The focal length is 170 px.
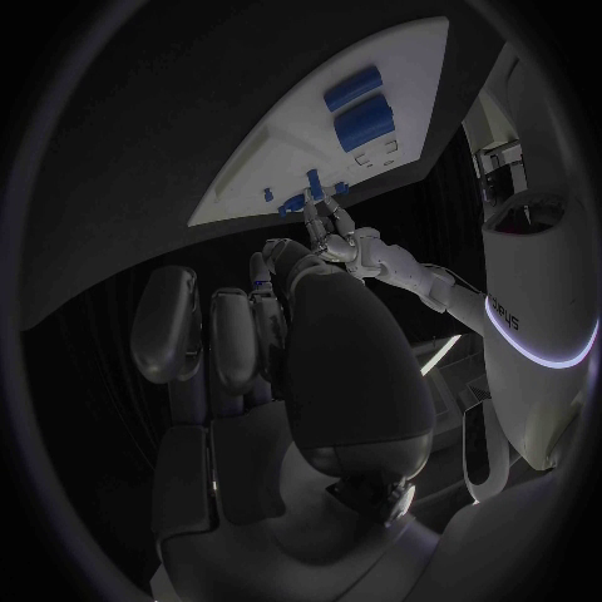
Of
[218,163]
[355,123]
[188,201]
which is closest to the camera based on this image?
[355,123]

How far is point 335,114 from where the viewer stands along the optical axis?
4.94 inches

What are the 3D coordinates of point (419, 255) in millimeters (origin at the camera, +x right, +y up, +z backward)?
(1006, 295, -1148)

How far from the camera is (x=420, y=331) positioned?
4.667 feet

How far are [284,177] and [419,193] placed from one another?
135.2 cm

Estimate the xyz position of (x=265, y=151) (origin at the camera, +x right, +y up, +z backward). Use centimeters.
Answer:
(-3.0, 11.5, -13.7)

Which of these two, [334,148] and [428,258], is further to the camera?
[428,258]

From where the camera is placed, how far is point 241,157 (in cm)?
14.1

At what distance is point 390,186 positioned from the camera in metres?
0.55

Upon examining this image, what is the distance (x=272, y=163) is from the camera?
0.17 metres

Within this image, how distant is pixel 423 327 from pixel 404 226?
0.85 m

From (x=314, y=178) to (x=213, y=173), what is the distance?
138 millimetres

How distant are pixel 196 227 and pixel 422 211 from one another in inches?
57.77

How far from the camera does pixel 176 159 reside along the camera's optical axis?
0.11 metres

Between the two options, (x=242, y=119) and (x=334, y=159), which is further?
(x=334, y=159)

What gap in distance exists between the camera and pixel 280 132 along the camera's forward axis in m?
0.13

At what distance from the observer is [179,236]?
275mm

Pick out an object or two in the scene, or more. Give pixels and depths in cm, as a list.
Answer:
- board (270,152): 14.3 cm
